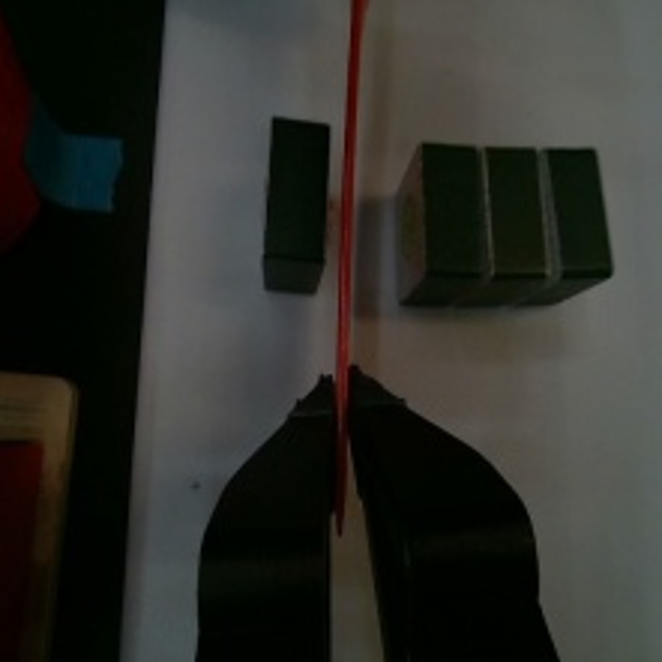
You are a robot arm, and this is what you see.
Operator: what depth is the flat white cutting board near (585,513) at
It may not be in the frame, in which case answer 'N/A'.
Robot: around 19.5 centimetres
Operator: What's the depth of the surface at (325,369) in this frame?
Robot: around 19.1 centimetres
